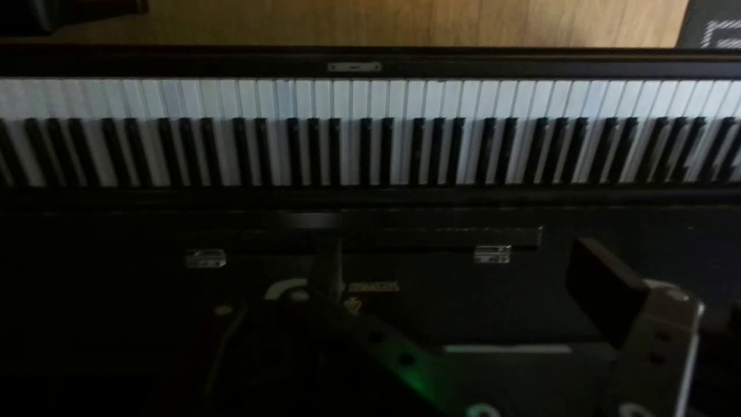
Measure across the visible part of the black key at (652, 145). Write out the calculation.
Actual size ≈ 9.3 cm
Edges: (639, 181), (664, 117)
Size in pixels = √((664 − 639)² + (181 − 117)²) = 69 px
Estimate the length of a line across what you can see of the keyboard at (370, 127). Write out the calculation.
Actual size ≈ 17.3 cm
Edges: (370, 55), (370, 187)
Size in pixels = 187 − 55 = 132 px
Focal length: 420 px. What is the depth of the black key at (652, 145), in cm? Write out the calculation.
Distance from the camera = focal length × actual size ÷ size in pixels = 420 × 9.3 ÷ 69 = 56.6 cm
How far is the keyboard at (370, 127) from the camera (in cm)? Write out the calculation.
Distance from the camera = focal length × actual size ÷ size in pixels = 420 × 17.3 ÷ 132 = 55.0 cm
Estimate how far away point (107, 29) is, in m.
1.215
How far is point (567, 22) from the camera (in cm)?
122.4
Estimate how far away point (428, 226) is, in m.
0.584
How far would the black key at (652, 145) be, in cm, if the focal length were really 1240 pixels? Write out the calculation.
Distance from the camera = focal length × actual size ÷ size in pixels = 1240 × 9.3 ÷ 69 = 167.1 cm
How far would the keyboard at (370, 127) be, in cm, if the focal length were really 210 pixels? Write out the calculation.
Distance from the camera = focal length × actual size ÷ size in pixels = 210 × 17.3 ÷ 132 = 27.5 cm
